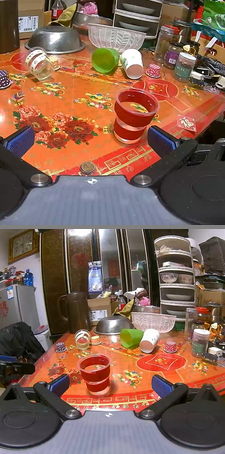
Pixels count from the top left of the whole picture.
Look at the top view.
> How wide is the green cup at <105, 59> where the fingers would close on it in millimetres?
80
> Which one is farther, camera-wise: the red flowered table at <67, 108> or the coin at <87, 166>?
red flowered table
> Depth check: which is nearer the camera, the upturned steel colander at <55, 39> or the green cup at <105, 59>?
green cup
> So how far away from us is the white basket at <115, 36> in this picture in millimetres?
579
